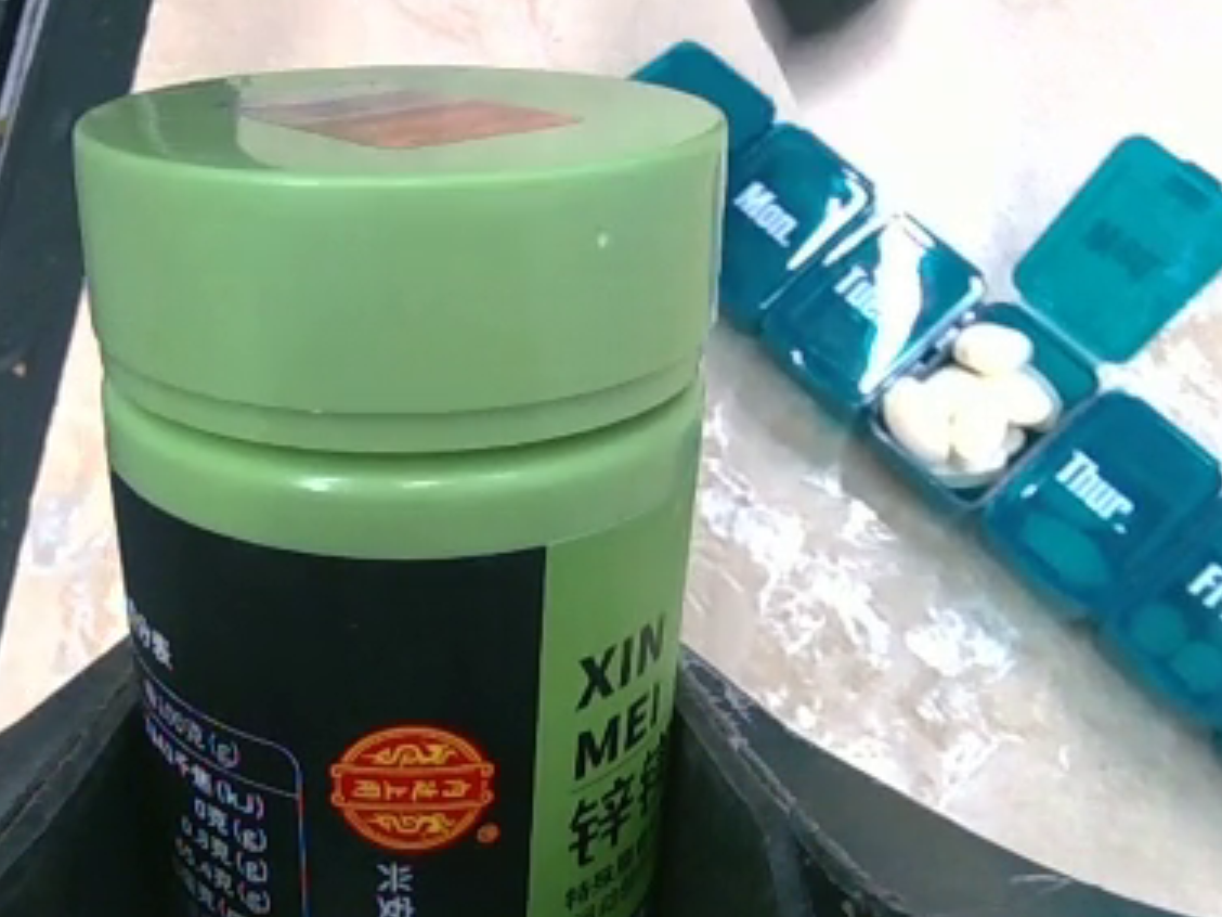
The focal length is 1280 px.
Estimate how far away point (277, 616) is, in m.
0.092
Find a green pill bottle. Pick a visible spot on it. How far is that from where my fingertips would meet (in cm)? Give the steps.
Where the fingertips would meet: pixel (410, 658), depth ≈ 14.9 cm
Green pill bottle: pixel (407, 297), depth ≈ 7.9 cm
Ahead = object depth - fingertip depth = 7.9 - 14.9 = -7.0 cm
Right of the fingertips ≈ 0.1 cm
Down from the fingertips ≈ -3.1 cm
Straight-line distance = sqrt(ahead^2 + right^2 + down^2) = sqrt((-7.0)^2 + 0.1^2 + (-3.1)^2) = 7.7 cm
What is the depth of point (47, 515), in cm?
30.4
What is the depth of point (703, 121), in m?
0.092
